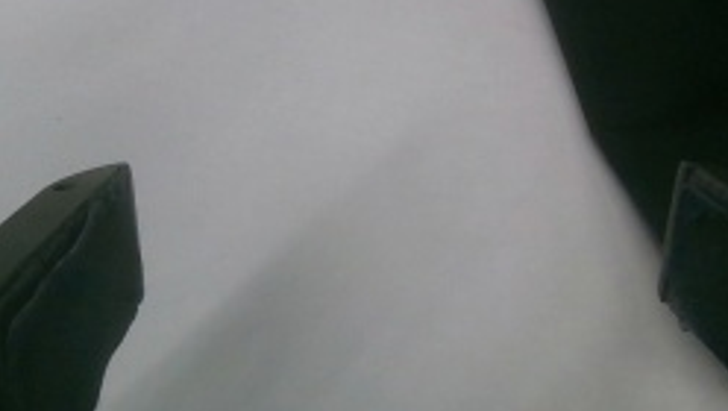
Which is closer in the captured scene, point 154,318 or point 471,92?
point 154,318

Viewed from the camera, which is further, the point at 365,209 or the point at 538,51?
the point at 538,51

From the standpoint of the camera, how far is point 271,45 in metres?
0.18

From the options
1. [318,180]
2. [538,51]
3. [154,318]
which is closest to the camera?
[154,318]

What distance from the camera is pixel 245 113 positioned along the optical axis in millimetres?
166

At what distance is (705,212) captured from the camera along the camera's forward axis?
0.267 ft

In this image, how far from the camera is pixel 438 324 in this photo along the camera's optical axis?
152mm

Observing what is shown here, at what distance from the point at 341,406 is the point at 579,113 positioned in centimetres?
10.6

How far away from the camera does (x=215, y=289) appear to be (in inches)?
5.75

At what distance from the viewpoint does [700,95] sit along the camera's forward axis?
163 millimetres

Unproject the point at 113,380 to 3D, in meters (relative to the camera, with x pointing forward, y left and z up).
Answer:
(0.134, 0.053, -0.037)

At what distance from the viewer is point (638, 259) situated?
168 mm

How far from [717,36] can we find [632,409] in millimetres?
96

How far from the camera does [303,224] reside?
0.16m

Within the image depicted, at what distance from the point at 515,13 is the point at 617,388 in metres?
0.11

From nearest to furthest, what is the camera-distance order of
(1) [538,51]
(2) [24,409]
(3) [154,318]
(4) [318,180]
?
(2) [24,409]
(3) [154,318]
(4) [318,180]
(1) [538,51]

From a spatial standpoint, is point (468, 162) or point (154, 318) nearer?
point (154, 318)

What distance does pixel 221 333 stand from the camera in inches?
5.60

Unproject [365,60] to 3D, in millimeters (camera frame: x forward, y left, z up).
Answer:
(180, 0, 42)

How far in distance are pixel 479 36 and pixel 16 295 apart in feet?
0.52

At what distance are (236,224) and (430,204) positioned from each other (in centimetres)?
4.9

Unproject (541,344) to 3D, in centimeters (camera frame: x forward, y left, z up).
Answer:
(15.4, -4.1, -3.2)

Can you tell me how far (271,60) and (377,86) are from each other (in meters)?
0.03
